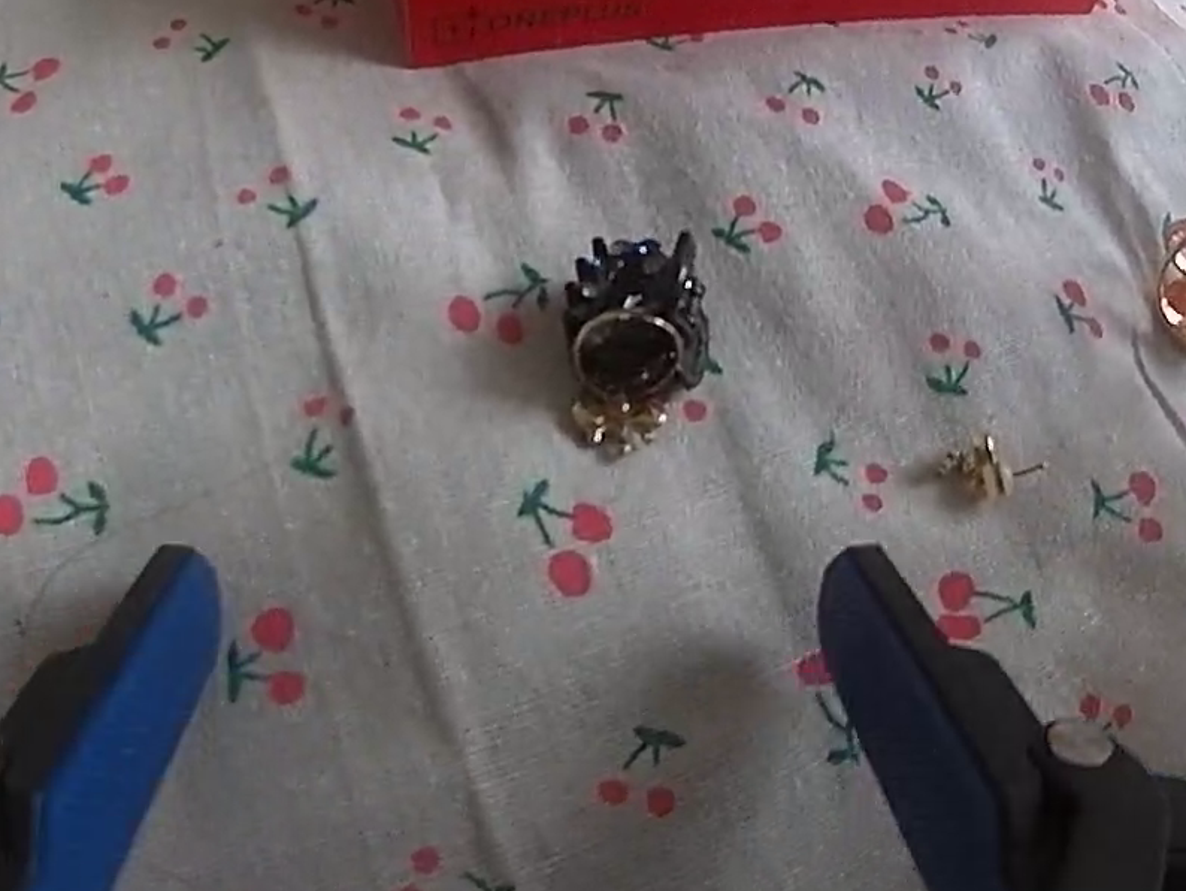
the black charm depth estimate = 5 inches.
